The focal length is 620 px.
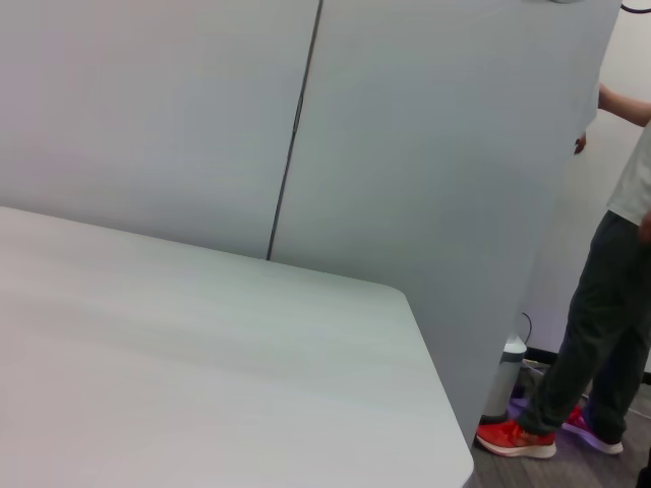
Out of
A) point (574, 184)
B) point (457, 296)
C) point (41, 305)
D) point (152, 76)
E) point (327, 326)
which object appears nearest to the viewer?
point (41, 305)

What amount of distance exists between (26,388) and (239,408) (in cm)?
14.8

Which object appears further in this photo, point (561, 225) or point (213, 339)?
point (561, 225)

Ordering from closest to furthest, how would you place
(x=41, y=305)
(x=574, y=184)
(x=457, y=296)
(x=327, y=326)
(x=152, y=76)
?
(x=41, y=305)
(x=327, y=326)
(x=152, y=76)
(x=457, y=296)
(x=574, y=184)

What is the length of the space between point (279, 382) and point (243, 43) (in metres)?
0.45

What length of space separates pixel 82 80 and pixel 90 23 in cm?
6.8

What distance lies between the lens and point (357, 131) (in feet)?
2.65

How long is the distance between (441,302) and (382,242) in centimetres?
12.7

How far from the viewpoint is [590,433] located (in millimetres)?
2053

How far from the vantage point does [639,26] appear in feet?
6.93

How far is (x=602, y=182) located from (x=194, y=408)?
2.29 metres

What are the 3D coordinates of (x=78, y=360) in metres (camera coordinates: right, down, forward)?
(-0.186, 0.087, 0.483)

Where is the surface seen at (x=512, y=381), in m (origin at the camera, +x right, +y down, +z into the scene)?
(0.586, 0.407, 1.895)

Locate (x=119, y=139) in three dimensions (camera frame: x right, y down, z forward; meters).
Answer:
(-0.255, -0.139, 0.797)

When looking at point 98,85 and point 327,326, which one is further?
point 98,85

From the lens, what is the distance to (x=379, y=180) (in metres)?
0.83

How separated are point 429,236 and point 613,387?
4.596 feet

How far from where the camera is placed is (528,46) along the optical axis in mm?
787

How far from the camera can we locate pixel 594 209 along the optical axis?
241.3 cm

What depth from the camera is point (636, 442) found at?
2.14 m

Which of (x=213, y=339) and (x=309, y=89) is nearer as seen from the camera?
(x=213, y=339)

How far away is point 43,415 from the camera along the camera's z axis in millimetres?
410

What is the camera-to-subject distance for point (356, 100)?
79.6 cm
